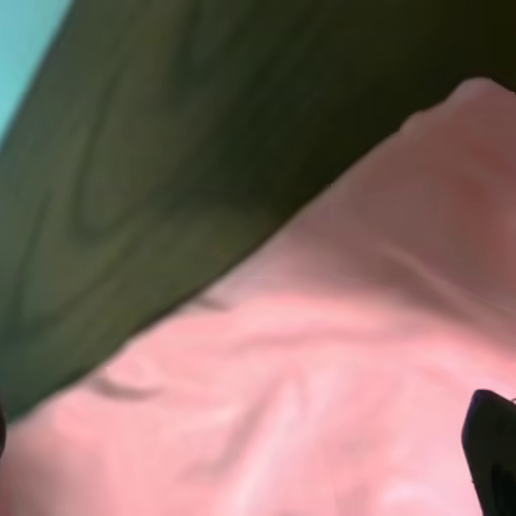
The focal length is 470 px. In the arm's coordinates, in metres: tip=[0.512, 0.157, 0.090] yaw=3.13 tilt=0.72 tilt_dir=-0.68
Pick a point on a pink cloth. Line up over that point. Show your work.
Pink cloth: at (483, 267)
Going straight down, the gripper lands at: (376, 350)
Gap right in the image: about 0.034 m
Gap up in the image: about 0.031 m
Image right, in the arm's axes = (cos(yaw), sin(yaw)) = (cos(3.13), sin(3.13)) = (-1.000, 0.012)
Image up, in the arm's axes = (-sin(yaw), cos(yaw)) = (-0.012, -1.000)
Move = gap right * image right + gap up * image up = 0.034 * (-1.000, 0.012) + 0.031 * (-0.012, -1.000) = (-0.034, -0.031) m
New position = tip + move = (0.512, 0.157) + (-0.034, -0.031) = (0.478, 0.126) m
Length of the move = sqrt((-0.034)^2 + (-0.031)^2) = 0.046 m
Lined up before the move (within 0.02 m)? 0.046 >= 0.02, so no
